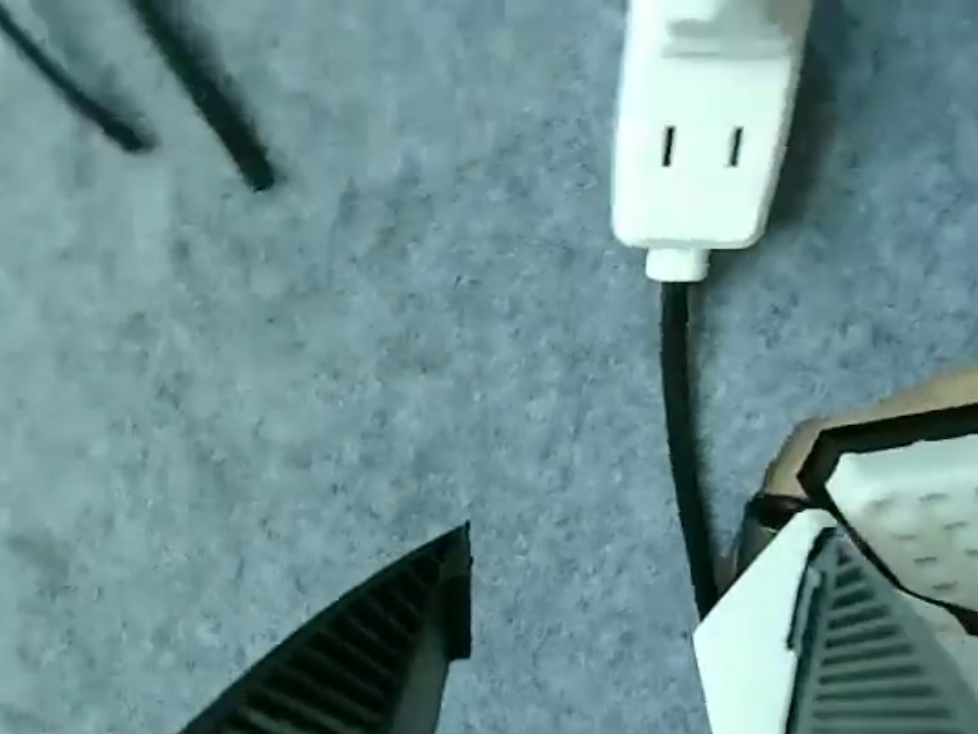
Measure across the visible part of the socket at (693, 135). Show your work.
Actual span ~ 2.9 cm
Endpoints: (614, 125), (785, 147)
Span in the image = sqrt((785 - 614)**2 + (147 - 125)**2) = 172 px
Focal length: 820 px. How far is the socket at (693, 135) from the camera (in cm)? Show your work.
Depth = focal length * actual span / span in the image = 820 * 2.9 / 172 = 13.8 cm
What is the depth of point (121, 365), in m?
0.190
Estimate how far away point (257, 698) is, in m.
0.092
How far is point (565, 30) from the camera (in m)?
0.156
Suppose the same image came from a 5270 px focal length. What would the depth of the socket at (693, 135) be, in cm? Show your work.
Depth = focal length * actual span / span in the image = 5270 * 2.9 / 172 = 88.9 cm
